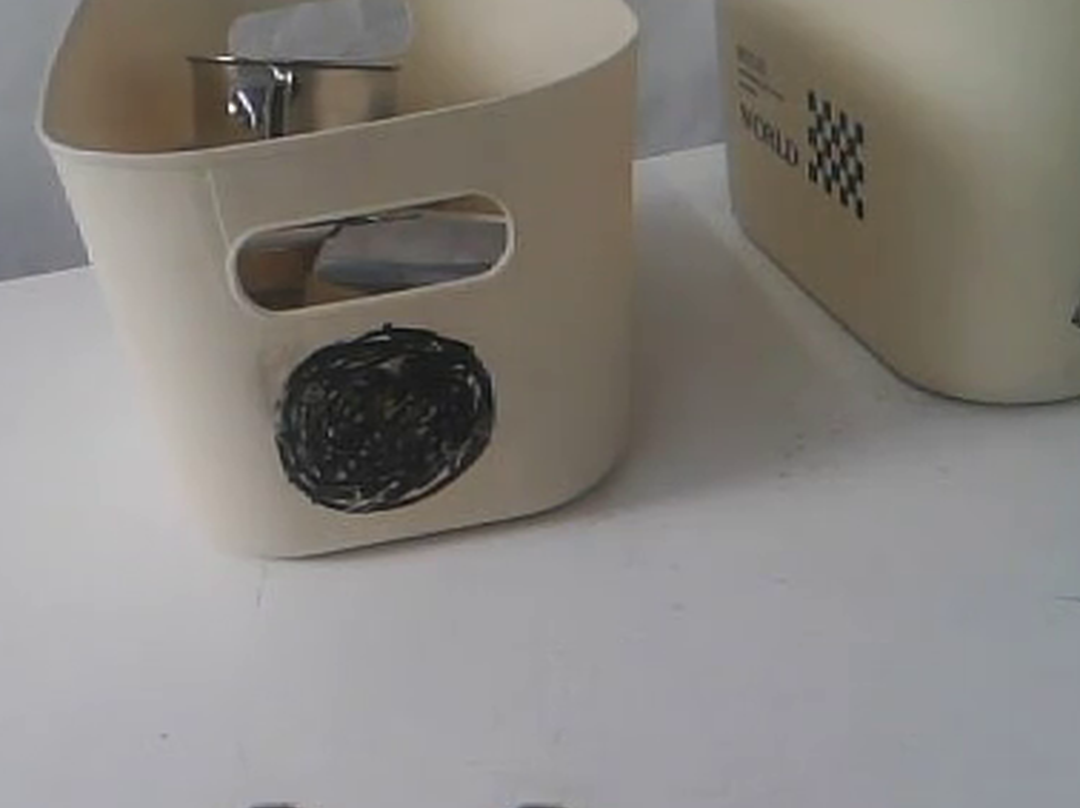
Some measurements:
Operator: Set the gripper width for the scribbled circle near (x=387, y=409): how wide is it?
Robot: approximately 71 millimetres
